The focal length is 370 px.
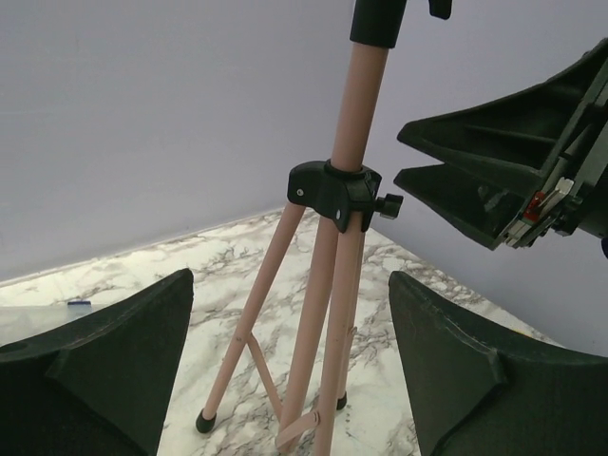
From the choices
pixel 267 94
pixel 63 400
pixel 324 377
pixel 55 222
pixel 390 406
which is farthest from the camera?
pixel 267 94

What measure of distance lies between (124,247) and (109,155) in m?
0.165

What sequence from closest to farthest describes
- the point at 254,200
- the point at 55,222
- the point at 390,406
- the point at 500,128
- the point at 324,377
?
the point at 500,128 < the point at 324,377 < the point at 390,406 < the point at 55,222 < the point at 254,200

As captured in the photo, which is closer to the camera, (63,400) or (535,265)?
(63,400)

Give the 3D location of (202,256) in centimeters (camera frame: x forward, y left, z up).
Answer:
(66.2, 18.6, -4.3)

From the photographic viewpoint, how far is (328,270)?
25.7 centimetres

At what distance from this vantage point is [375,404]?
1.505ft

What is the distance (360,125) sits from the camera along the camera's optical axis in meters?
0.208

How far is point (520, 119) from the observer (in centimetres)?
20.6

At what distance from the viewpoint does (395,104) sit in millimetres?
757

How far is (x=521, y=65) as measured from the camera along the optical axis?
0.572m

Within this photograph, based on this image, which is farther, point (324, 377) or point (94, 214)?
point (94, 214)

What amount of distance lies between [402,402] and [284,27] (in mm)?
640

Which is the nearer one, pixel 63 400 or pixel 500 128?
pixel 63 400

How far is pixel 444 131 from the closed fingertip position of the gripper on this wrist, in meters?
0.129

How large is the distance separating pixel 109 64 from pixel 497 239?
0.540m

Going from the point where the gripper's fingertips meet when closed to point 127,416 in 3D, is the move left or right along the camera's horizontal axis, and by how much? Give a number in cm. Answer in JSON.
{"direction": "left", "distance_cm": 3.9}

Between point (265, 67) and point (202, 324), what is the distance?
46.5cm

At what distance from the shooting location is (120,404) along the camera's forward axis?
0.091 m

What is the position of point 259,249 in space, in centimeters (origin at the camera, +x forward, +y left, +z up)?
(70.7, 9.0, -3.2)

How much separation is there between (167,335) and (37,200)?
1.769 ft

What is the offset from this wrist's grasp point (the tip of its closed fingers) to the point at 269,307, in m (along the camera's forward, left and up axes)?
(0.428, 0.052, -0.097)

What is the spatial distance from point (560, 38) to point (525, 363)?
25.42 inches

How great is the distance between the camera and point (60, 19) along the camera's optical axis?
0.457 metres

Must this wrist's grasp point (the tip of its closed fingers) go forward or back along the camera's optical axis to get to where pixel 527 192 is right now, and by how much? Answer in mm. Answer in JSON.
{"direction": "forward", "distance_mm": 37}

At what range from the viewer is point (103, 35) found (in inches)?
19.42

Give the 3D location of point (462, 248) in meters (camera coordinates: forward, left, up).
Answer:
(0.728, -0.304, -0.031)
